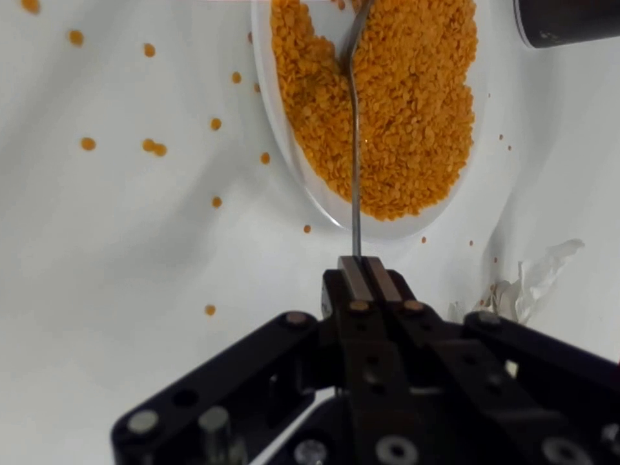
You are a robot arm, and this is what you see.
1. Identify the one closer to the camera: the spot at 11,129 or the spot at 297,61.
The spot at 11,129.
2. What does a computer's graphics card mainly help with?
Rendering images and video
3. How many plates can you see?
Just one
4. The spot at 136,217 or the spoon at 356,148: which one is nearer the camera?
The spot at 136,217.
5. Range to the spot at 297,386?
Approximately 11.5 centimetres.
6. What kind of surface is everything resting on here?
Everything is resting on a plain white surface.
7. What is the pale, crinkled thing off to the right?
A crumpled piece of thin, whitish material
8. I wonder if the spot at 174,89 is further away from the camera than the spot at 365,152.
No.
